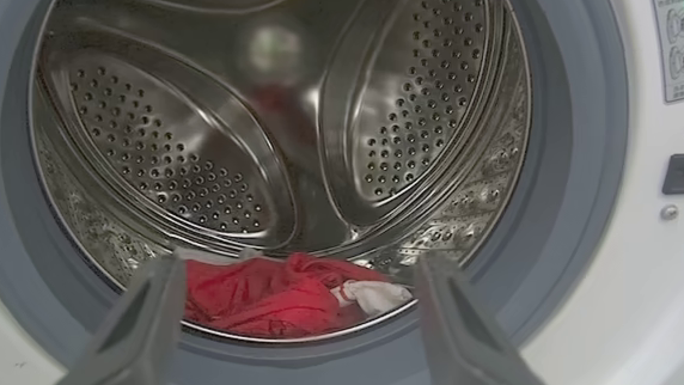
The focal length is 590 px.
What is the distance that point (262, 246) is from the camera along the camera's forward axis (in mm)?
745

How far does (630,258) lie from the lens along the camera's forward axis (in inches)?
13.40

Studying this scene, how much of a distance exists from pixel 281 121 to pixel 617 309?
432 millimetres

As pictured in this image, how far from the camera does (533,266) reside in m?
0.34

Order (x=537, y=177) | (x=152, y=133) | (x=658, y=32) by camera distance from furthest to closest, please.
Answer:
1. (x=152, y=133)
2. (x=537, y=177)
3. (x=658, y=32)

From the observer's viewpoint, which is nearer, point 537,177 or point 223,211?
point 537,177

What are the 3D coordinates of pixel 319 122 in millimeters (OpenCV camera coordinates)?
(-27, -80, 693)

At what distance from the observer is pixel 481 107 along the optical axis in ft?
2.32

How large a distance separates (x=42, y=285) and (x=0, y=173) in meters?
0.07

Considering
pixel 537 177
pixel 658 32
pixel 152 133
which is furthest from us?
pixel 152 133

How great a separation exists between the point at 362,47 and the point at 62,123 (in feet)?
1.13

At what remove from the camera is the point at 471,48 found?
688mm

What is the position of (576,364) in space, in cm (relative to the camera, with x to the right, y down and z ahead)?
(14.6, 10.8, 36.9)

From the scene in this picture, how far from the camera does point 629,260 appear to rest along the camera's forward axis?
341 mm

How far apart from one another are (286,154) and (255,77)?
0.10 meters

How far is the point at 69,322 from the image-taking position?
0.32m

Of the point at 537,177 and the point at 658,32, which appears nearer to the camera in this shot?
the point at 658,32

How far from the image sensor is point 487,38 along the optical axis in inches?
26.90

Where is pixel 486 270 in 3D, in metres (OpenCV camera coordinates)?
(0.091, 0.051, 0.379)

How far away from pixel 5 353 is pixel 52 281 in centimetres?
5.3

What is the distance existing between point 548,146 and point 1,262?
0.30 metres

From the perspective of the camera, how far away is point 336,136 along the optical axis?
70.3cm
